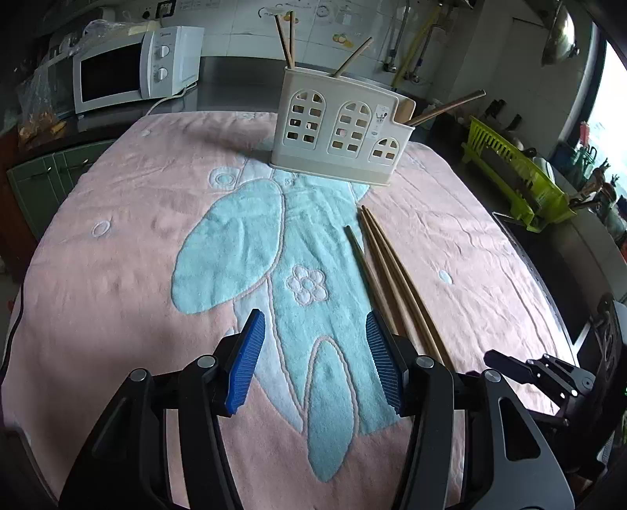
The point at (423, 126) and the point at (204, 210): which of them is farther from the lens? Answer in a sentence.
Given the point at (423, 126) and the point at (204, 210), the farther one from the lens is the point at (423, 126).
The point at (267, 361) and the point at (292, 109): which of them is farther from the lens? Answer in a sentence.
Given the point at (267, 361) and the point at (292, 109), the farther one from the lens is the point at (292, 109).
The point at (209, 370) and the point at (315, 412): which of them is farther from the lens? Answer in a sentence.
Given the point at (209, 370) and the point at (315, 412), the farther one from the lens is the point at (315, 412).
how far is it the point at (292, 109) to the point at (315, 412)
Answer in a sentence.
The vector from the point at (292, 109) to the point at (315, 412) has a length of 32.0 centimeters.
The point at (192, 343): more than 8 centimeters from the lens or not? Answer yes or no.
Yes.
